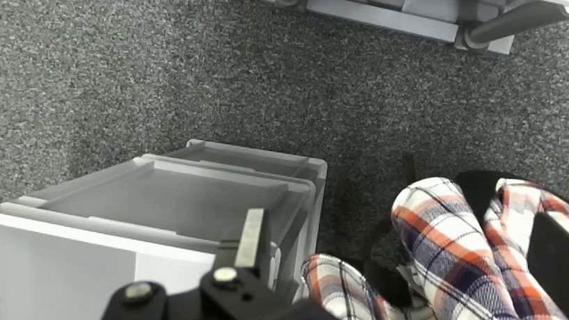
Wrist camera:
Tell me if point (83, 208) is farther away than point (209, 138). nope
Tell me if point (300, 113) is farther away than point (464, 21). yep
Tell me if point (510, 253) is farther away than point (433, 172). nope
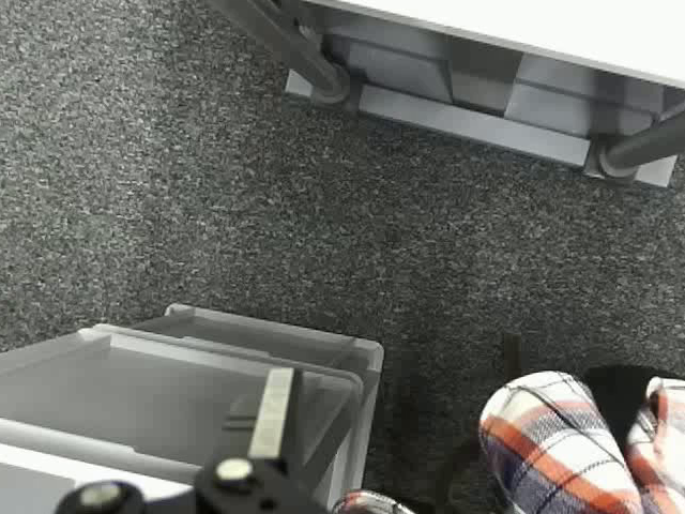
Tell me if point (100, 132) is farther away than point (575, 397). yep
Tell me if the white-topped stand located at (592, 20) is farther away than point (445, 381). nope
Tell me if point (400, 0) is farther away than point (101, 421). nope
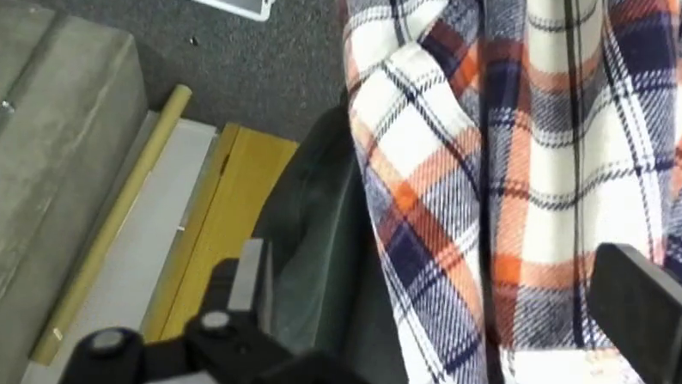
Tell me if point (404, 222) is farther away than point (267, 83). nope
Tell me if point (258, 155) is farther away than the shirt located at (571, 138). yep
Tell me if point (110, 51) is farther away than point (325, 313). yep
